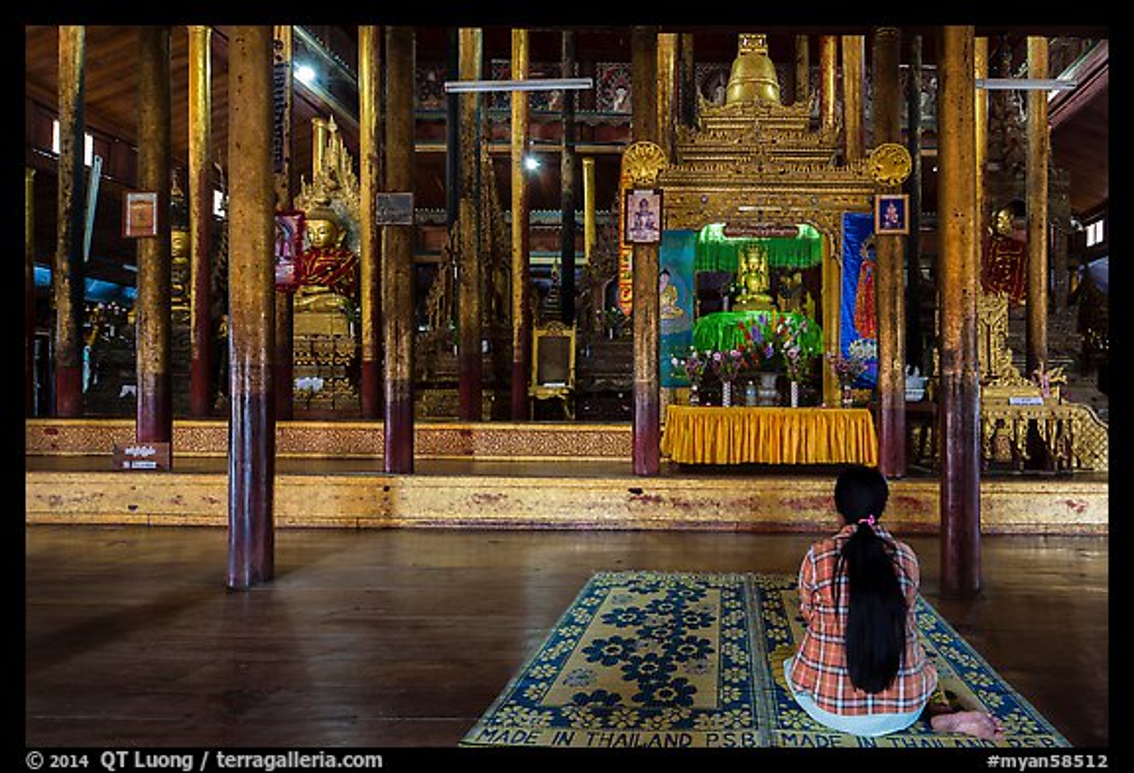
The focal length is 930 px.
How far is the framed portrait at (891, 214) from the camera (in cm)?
730.5
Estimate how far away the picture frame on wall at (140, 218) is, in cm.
728.5
